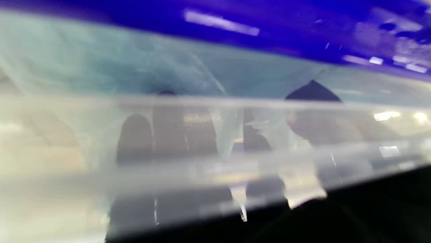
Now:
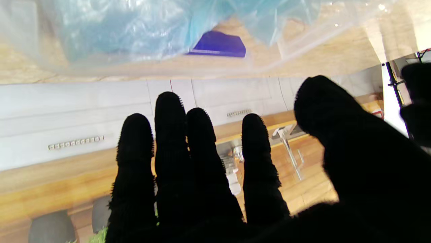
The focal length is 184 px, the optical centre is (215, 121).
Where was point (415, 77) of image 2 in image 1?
moved
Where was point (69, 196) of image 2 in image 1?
out of view
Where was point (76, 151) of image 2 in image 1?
out of view
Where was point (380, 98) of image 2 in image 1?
out of view
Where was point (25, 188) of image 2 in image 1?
out of view
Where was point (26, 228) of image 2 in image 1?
out of view
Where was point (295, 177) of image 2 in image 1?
out of view
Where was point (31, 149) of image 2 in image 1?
out of view
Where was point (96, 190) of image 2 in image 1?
out of view
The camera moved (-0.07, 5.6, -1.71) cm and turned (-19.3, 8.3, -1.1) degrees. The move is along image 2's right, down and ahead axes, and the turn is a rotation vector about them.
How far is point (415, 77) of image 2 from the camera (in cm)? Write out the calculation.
In image 1: it moved, so can't triangulate
Estimated depth ≈ 12.3 cm
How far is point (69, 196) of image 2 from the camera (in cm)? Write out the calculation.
In image 1: out of view, so can't triangulate
Estimated depth ≈ 30.4 cm
